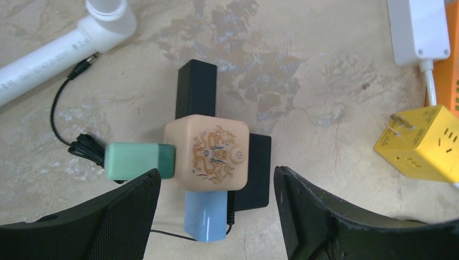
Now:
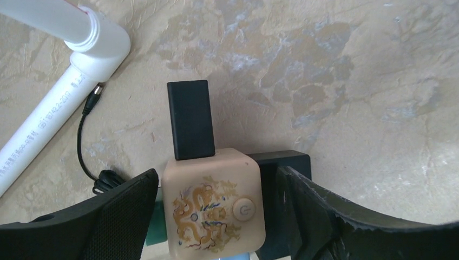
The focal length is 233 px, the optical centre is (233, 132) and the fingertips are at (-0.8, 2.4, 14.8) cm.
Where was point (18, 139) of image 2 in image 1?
out of view
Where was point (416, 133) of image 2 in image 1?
[331, 136]
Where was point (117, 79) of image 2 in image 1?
[112, 55]
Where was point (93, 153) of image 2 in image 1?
[69, 118]
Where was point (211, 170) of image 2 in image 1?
[221, 122]
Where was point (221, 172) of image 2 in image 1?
[227, 125]
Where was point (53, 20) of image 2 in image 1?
out of view
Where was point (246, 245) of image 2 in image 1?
[235, 183]
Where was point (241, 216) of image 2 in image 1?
[236, 158]
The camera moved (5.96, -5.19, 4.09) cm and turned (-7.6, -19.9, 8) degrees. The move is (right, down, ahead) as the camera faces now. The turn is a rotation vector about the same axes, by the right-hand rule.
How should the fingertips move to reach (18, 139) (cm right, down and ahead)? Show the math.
In image 1: out of view, so can't triangulate
Depth by eye ≈ 21.1 cm
Right of the camera ≈ -19.7 cm
Down from the camera ≈ 0.7 cm
From the fingertips = (right, down, depth) − fingertips = (-19.7, 0.7, 21.1) − (-0.8, 2.4, 14.8) = (-18.9, -1.7, 6.3) cm
Between the fingers? no
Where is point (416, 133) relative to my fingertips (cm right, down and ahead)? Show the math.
In image 1: (331, 136)
Lens distortion: small
Corrected for the turn = (331, 136) rotated by (7.6, 19.9, -8) degrees = (447, 78)
Disparity in y = 78 − 133 = -55 px
Pixels from centre = 78 − 132 = -54 px
Depth = (focal length × move down − pixels from centre × move ahead) / disparity = (233 × (-5.19) − (-54) × 4.09) / (-55) = (-1209.27 − (-220.86)) / (-55) = -988.41 / (-55) = 18.0 cm
Right of the camera ≈ 14.4 cm
Down from the camera ≈ 0.1 cm
From the fingertips = (right, down, depth) − fingertips = (14.4, 0.1, 18.0) − (-0.8, 2.4, 14.8) = (15.2, -2.3, 3.2) cm
Between the fingers? no
